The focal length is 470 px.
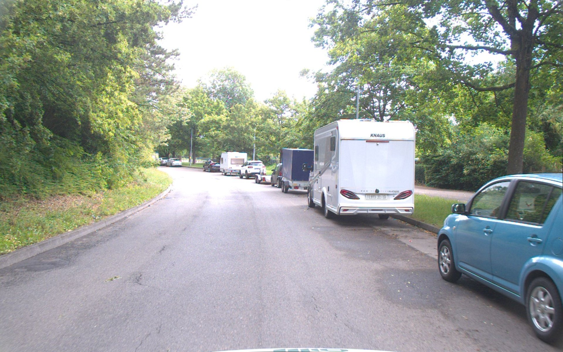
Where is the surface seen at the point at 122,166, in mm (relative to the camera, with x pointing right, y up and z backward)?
(-7232, 298, -20907)

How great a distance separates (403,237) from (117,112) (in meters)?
9.75

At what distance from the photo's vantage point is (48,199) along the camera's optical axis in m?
12.7

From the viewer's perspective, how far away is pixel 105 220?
12334mm

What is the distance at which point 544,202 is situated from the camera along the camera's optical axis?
17.0 feet

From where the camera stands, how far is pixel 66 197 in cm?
1394

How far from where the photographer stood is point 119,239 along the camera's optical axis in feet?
33.1

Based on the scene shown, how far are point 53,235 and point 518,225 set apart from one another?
27.8ft

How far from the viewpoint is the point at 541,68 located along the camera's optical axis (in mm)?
15663

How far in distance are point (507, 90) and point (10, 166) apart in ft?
50.4

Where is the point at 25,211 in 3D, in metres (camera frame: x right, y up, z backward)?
(-5.76, -0.81, -10.46)

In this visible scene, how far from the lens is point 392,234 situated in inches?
448

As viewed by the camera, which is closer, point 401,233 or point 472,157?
point 401,233

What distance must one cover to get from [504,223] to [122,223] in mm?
10296

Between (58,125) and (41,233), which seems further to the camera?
(58,125)

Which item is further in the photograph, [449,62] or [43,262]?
[449,62]

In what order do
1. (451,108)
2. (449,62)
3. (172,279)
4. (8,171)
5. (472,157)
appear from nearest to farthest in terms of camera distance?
(172,279), (8,171), (449,62), (451,108), (472,157)

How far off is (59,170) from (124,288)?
9.19m

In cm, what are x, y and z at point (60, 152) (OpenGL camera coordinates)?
(-696, 60, -1462)

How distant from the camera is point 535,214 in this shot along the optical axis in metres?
5.20

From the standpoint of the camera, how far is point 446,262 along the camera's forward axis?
699 cm

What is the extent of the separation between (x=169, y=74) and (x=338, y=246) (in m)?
20.7

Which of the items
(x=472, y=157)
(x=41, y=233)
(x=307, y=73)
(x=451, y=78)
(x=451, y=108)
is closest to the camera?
(x=41, y=233)
